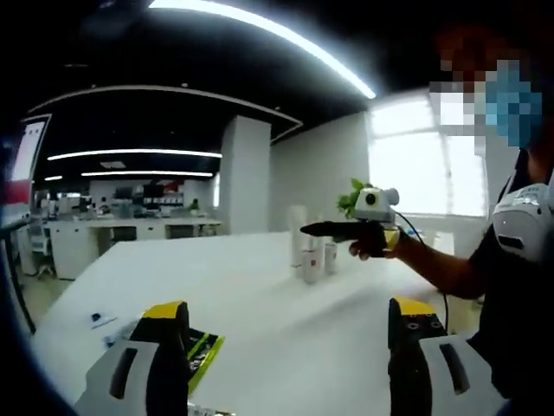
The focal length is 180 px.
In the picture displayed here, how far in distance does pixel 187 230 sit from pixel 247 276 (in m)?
2.76

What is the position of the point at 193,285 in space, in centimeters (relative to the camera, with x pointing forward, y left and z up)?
(38.0, 22.0, -16.0)

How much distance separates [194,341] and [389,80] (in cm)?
320.2

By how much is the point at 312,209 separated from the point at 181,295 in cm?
317.7

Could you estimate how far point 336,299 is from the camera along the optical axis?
345mm

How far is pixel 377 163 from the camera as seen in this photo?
2.39 meters

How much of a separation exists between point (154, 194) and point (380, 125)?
17.842 feet

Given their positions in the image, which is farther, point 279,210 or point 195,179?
point 195,179

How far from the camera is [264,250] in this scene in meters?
0.78

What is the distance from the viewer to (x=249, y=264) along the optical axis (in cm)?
58.0

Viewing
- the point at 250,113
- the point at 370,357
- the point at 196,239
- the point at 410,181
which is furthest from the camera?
the point at 250,113

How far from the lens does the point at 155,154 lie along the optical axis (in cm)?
403.0

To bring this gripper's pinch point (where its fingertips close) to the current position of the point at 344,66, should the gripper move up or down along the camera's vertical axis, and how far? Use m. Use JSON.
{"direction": "up", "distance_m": 1.754}

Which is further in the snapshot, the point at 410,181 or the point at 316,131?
the point at 316,131

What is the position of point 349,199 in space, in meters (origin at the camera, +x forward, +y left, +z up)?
(1.104, -0.399, 0.118)

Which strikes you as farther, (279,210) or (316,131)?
(279,210)

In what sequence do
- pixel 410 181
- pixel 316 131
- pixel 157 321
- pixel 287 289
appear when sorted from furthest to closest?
pixel 316 131, pixel 410 181, pixel 287 289, pixel 157 321

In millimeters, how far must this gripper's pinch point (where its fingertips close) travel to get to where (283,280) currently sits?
350

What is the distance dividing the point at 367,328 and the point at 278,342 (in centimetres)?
14.0

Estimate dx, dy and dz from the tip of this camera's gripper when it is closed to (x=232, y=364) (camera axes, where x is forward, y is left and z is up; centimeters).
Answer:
(3.8, 6.1, -12.4)

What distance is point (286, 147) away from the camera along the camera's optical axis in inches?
155.92

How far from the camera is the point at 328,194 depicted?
3.09m

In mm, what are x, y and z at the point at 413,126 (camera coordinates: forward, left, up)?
(1864, -1783, 1292)

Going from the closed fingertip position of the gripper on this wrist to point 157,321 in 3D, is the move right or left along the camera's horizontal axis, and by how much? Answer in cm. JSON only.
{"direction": "left", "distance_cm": 6.4}

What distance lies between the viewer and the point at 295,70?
187.0cm

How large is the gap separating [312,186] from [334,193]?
0.53 m

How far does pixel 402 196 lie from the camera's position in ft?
6.97
